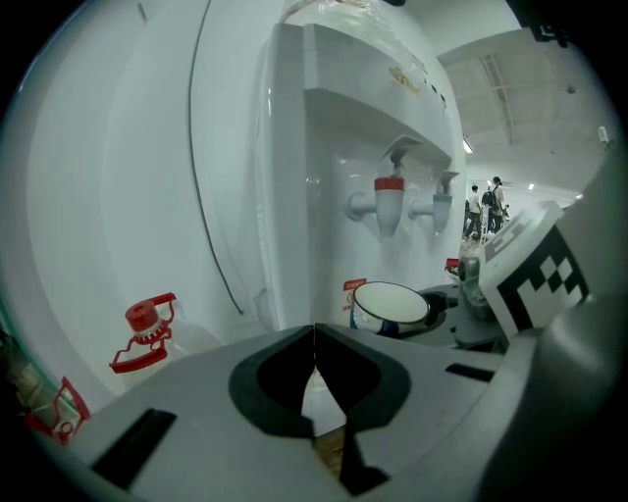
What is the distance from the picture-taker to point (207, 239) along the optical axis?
0.959ft

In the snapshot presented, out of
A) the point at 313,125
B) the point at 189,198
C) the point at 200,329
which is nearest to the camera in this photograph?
the point at 313,125

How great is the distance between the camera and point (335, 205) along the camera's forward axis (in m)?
0.137

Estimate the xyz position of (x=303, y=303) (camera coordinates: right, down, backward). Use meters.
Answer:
(-0.009, 0.042, -0.114)

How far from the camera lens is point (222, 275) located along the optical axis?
0.325 metres

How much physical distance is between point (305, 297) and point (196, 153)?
1.198ft

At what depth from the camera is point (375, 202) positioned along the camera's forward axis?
123 mm

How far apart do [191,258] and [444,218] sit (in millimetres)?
470

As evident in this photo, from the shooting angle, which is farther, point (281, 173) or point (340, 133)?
point (340, 133)

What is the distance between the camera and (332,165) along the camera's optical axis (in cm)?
12.6

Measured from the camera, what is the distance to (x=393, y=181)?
9.7 cm

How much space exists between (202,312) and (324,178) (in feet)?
1.402

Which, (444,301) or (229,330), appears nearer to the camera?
(444,301)

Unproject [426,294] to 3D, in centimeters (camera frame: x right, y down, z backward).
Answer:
(12.9, 5.1, -14.4)

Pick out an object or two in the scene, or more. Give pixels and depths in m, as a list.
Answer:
- cup (390,307): 0.144 m

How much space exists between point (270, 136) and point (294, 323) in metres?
0.138

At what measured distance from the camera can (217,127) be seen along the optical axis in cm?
23.2

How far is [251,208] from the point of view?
315 millimetres
